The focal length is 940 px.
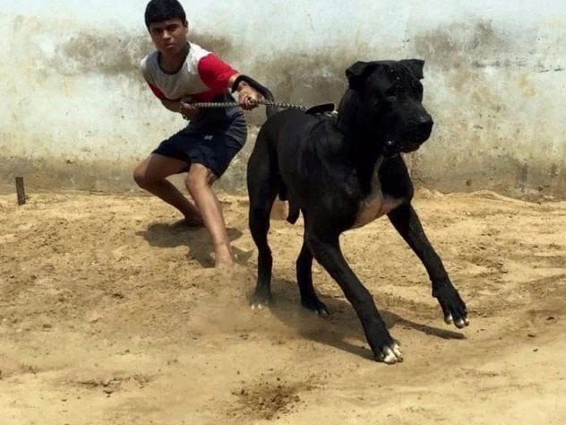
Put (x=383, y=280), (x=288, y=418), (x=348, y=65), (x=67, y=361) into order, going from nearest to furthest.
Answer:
(x=288, y=418) → (x=67, y=361) → (x=383, y=280) → (x=348, y=65)

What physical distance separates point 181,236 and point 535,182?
2.92 meters

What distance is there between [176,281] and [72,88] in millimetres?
2774

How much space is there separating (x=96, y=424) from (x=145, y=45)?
14.5ft

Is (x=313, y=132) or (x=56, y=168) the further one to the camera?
(x=56, y=168)

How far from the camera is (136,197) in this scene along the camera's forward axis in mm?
7631

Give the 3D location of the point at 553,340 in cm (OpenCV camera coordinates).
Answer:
(127, 60, 443)

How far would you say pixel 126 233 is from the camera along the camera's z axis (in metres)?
6.48

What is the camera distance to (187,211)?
648 centimetres

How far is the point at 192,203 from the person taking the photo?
6.87 meters

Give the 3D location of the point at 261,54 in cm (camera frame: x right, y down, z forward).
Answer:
(-17, -126, 749)

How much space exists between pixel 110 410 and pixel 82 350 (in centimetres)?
88

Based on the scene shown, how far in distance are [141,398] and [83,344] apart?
875 millimetres

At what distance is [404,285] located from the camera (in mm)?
5528

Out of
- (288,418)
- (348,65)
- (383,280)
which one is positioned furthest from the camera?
(348,65)

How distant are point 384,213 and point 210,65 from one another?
5.75 ft

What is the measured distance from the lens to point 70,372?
14.6ft

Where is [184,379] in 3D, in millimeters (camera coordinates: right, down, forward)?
(-446, 754, 4267)

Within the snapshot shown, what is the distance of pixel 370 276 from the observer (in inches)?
223

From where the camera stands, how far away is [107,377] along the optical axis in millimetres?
4352

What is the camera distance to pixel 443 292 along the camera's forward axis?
182 inches

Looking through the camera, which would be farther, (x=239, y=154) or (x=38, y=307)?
(x=239, y=154)

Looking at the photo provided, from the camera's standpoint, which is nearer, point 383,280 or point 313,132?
point 313,132
